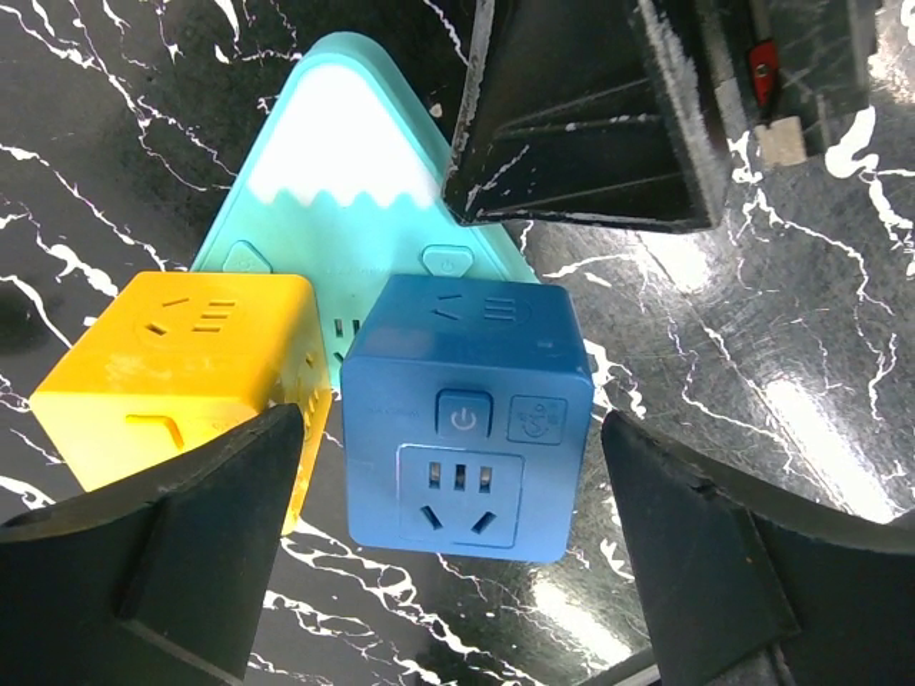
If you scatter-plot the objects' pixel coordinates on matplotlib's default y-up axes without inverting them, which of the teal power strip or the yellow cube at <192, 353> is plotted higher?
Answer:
the yellow cube
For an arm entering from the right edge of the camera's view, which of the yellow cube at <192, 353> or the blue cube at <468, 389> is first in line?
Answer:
the blue cube
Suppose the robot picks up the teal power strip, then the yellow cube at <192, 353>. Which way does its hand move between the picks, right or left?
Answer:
left
